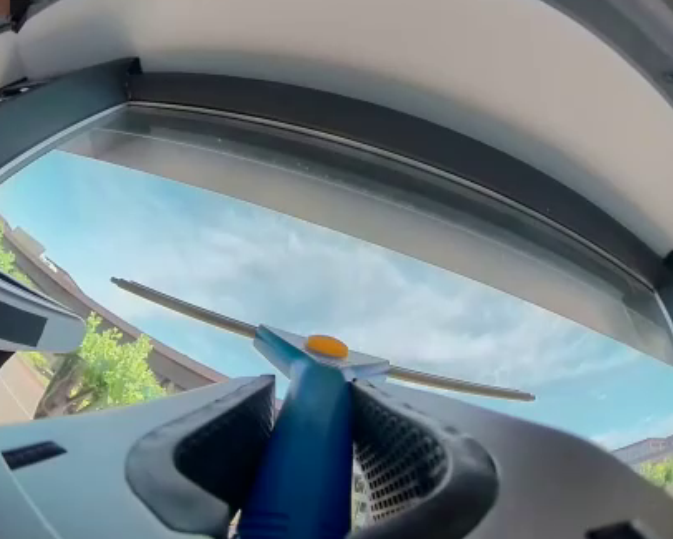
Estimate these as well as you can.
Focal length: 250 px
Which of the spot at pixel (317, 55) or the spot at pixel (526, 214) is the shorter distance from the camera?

the spot at pixel (317, 55)

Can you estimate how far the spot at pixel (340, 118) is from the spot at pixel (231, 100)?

~9.9 inches

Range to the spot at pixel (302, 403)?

~3.8 inches

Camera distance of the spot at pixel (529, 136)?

~15.4 inches

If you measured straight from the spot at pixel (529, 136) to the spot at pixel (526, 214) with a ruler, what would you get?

~6.2 inches

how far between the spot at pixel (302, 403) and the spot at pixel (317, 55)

~21.6 inches

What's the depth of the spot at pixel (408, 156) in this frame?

~18.0 inches

